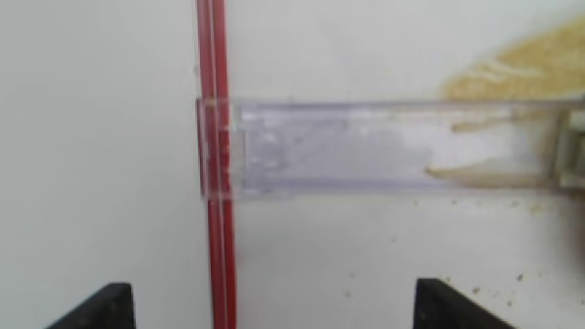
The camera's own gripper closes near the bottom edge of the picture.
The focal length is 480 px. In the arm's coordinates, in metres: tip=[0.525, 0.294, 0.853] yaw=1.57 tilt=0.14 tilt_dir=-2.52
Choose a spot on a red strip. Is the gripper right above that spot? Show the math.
Red strip: pixel (218, 228)
Where the gripper would land: (286, 219)
Offset right in the picture ~ -0.029 m
Offset up in the picture ~ -0.004 m
Picture right, in the arm's axes = (cos(yaw), sin(yaw)) = (cos(1.57), sin(1.57)) = (0.001, 1.000)
Picture up, in the arm's axes = (-sin(yaw), cos(yaw)) = (-1.000, 0.001)
Move = offset right * picture right + offset up * picture up = -0.029 * (0.001, 1.000) + (-0.004) * (-1.000, 0.001) = (0.004, -0.029) m
Goal = tip + move = (0.525, 0.294) + (0.004, -0.029) = (0.529, 0.265) m
Distance to move = sqrt(0.004**2 + (-0.029)**2) = 0.029 m
Lined up (within 0.02 m)? 0.029 >= 0.02, so no
